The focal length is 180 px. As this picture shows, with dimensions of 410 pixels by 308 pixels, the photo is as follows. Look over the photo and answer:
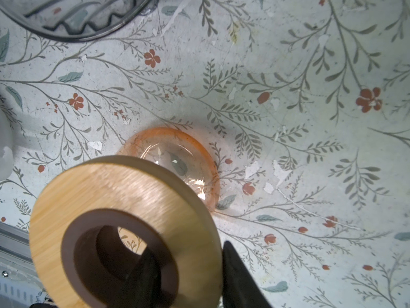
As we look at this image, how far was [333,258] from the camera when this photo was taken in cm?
19.1

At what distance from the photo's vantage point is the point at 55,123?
0.175m

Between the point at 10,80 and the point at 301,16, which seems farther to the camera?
the point at 10,80

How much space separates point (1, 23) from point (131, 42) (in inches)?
5.24

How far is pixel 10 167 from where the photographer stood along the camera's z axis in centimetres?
15.6

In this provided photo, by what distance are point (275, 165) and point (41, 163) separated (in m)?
0.252

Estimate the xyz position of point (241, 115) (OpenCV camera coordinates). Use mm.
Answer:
(31, -33, 160)

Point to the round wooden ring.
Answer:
(122, 192)

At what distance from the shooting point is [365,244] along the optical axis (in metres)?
0.183

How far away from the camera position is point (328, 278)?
19.7 centimetres

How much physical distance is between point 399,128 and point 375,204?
0.064 meters

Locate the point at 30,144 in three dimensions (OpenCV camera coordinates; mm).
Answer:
(-197, -10, 184)

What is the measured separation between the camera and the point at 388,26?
0.136m

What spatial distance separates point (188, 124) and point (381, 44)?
155 millimetres

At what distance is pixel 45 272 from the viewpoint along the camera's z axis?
3.47 inches

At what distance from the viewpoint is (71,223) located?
80mm

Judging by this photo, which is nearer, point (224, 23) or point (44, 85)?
point (224, 23)

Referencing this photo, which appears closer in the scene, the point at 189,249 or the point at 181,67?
the point at 189,249
